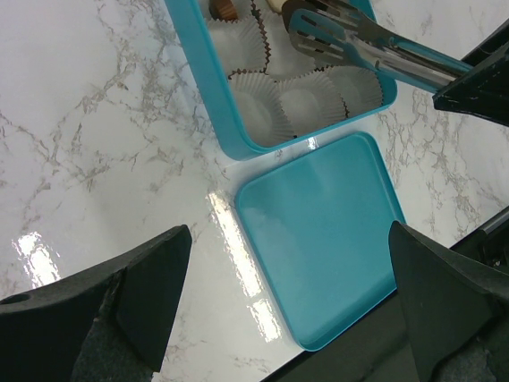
If you sort the brown chocolate at pixel (221,7) and the marble at pixel (112,158) by x ascending, which is at index 0, the brown chocolate at pixel (221,7) or the marble at pixel (112,158)?
the marble

Which edge of the image, left or right, is the brown chocolate at pixel (221,7) closer to than the gripper is?
left

Suppose the left side of the image were blacked out. Would the marble at pixel (112,158) be hidden?
yes

